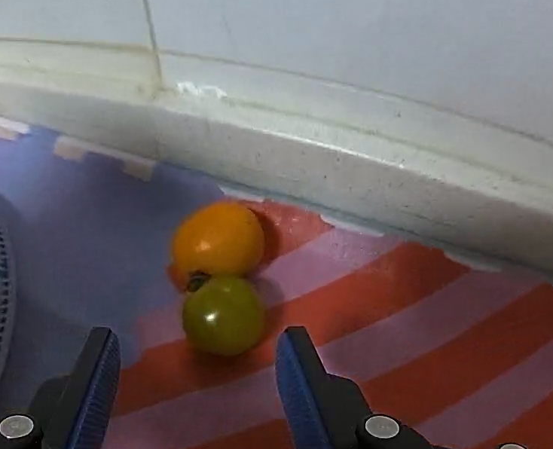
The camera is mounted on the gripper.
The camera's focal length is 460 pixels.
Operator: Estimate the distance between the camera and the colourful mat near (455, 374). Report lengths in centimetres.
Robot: 15.8 centimetres.
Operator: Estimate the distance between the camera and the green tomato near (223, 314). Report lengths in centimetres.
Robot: 15.1 centimetres.
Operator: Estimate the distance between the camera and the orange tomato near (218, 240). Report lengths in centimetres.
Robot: 16.7 centimetres.
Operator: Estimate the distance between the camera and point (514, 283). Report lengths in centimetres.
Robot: 17.2 centimetres.
